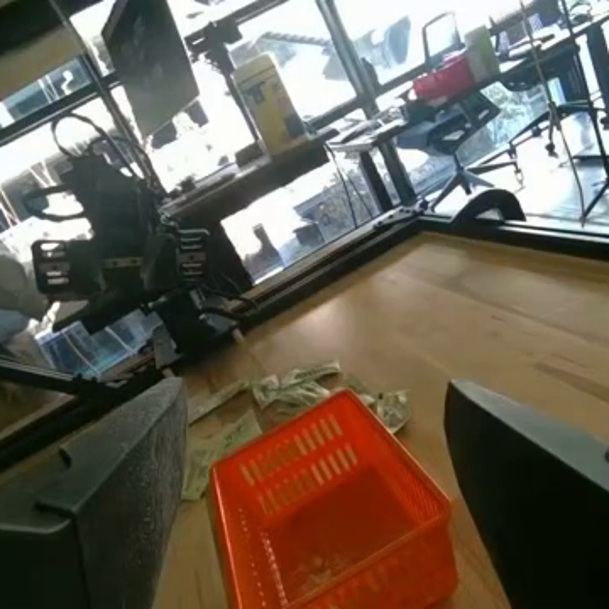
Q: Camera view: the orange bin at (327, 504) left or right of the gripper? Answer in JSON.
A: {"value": "right"}
